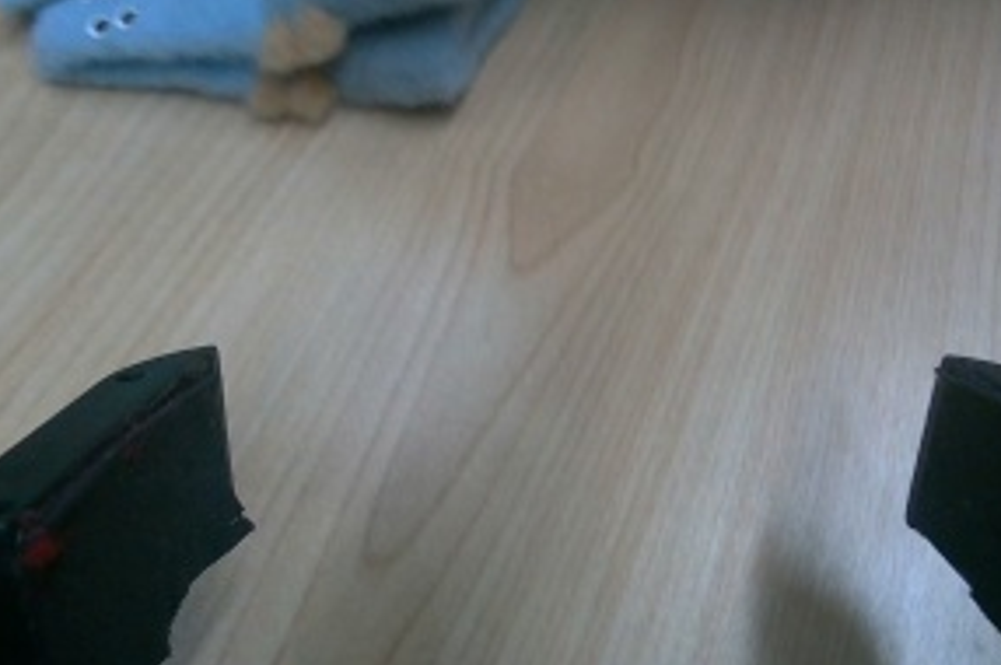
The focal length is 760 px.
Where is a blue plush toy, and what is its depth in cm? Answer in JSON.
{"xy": [281, 22], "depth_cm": 15.2}
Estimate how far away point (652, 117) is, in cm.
16.1
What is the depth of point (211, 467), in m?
0.085
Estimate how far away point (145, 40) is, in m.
0.163
